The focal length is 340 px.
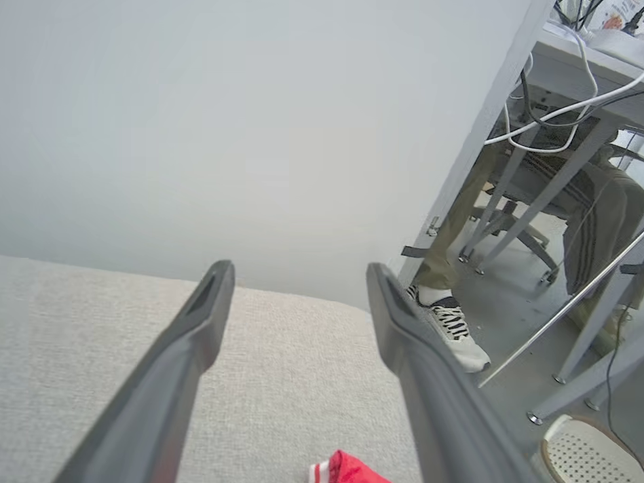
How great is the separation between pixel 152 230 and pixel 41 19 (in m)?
0.32

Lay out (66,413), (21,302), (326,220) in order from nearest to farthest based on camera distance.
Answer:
(66,413), (21,302), (326,220)

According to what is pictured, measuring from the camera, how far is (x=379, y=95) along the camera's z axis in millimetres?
467

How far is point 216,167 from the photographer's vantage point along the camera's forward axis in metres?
0.50

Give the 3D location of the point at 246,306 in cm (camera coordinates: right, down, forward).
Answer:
(-9.2, 8.0, 40.1)

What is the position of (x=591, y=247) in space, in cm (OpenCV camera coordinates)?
(100.0, 2.1, 131.9)

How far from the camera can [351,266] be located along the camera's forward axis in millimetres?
620

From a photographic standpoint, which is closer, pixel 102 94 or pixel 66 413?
pixel 66 413

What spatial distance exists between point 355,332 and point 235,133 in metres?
0.32

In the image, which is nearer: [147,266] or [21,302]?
[21,302]

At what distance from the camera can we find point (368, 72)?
0.45 m

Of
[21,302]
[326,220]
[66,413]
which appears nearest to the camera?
[66,413]

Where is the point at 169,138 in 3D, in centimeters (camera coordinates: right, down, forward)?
(-22.5, -15.2, 46.9)

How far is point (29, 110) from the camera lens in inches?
16.90

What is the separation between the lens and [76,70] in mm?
410

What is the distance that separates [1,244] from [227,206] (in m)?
0.43

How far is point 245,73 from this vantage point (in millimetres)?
435

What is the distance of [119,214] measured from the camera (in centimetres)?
52.6

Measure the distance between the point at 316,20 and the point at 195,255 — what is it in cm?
41.1

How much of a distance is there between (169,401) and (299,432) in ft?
0.84

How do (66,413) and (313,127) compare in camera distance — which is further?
(313,127)

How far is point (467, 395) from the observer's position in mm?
67

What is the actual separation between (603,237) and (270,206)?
134.0 cm
